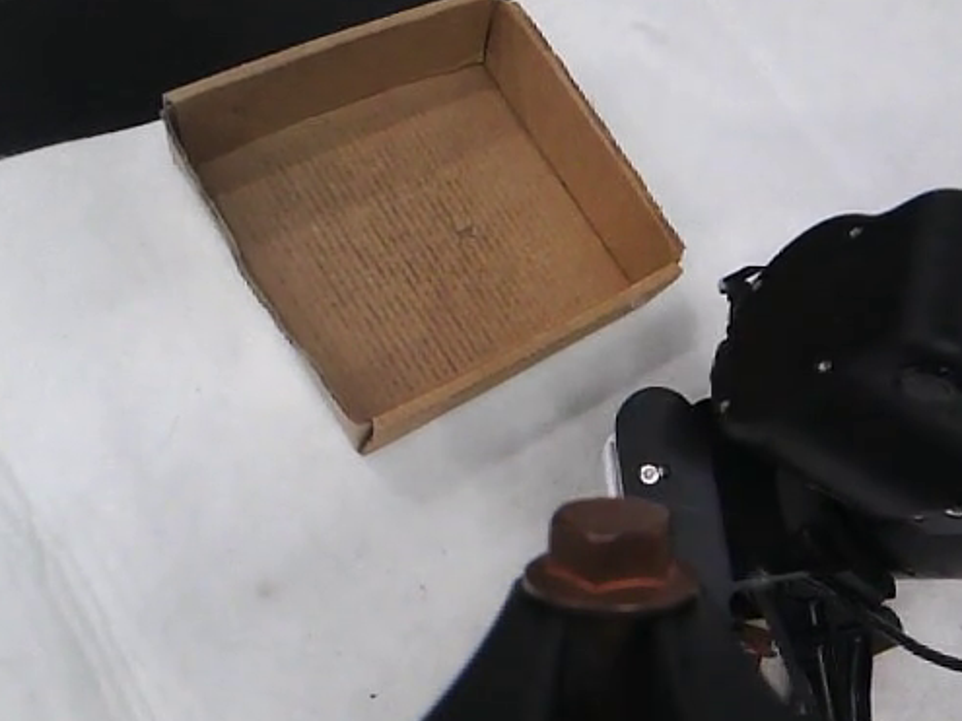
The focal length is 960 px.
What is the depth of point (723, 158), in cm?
48.9
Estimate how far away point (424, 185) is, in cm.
42.8
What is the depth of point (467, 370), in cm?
40.3
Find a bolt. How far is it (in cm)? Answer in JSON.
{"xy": [609, 545], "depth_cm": 10.4}
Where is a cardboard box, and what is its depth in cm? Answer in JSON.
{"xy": [422, 206], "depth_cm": 42.4}
